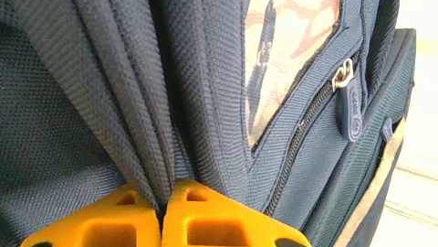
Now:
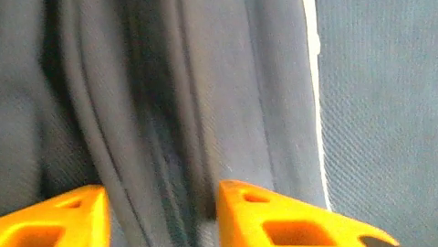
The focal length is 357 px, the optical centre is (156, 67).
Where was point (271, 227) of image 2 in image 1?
on the gripper
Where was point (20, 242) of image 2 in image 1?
on the gripper
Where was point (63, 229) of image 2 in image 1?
on the gripper
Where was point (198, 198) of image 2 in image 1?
moved
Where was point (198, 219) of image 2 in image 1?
moved
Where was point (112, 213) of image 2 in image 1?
moved
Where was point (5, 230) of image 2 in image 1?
on the gripper
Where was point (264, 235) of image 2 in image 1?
on the gripper
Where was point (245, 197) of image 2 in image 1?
on the gripper
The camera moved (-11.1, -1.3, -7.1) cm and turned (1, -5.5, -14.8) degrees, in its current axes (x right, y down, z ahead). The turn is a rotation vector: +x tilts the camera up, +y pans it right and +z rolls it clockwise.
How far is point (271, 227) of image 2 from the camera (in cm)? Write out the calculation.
Same point in image 1: it moves with the camera, so can't triangulate
Estimated depth ≈ 7.0 cm
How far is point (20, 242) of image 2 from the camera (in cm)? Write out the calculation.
Same point in image 1: it moves with the camera, so can't triangulate
Estimated depth ≈ 7.2 cm
